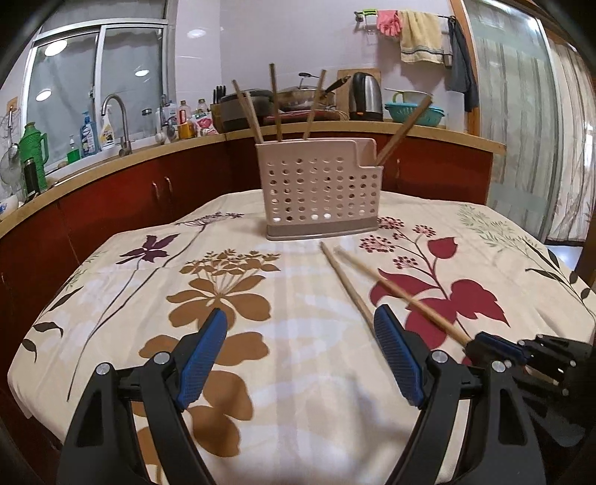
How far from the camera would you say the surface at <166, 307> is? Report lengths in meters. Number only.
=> 0.23
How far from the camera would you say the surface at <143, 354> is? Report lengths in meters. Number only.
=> 0.17
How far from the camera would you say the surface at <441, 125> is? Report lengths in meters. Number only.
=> 0.81
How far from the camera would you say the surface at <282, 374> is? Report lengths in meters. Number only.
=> 0.16
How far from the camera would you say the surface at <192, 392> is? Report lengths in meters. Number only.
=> 0.07
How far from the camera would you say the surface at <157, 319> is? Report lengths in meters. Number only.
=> 0.21
